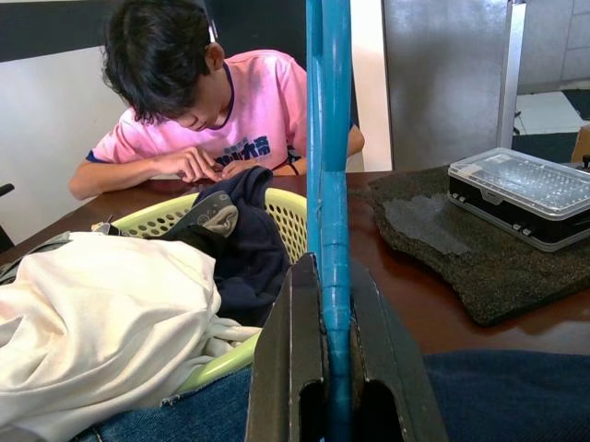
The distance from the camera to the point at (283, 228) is 442 millimetres.
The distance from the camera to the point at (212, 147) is 815 millimetres.
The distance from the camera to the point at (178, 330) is 217 millimetres.
